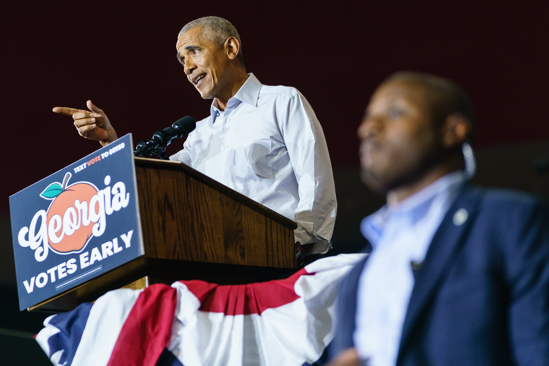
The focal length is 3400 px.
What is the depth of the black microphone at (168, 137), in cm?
1004.9
